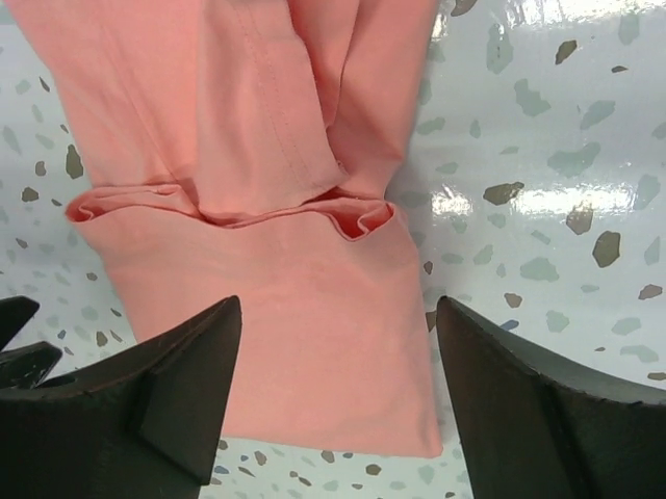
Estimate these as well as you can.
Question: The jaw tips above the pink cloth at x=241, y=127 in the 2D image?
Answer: no

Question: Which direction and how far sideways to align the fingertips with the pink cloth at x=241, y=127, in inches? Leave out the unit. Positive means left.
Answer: 1.8

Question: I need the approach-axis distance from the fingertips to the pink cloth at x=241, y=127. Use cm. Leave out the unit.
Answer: 9.2

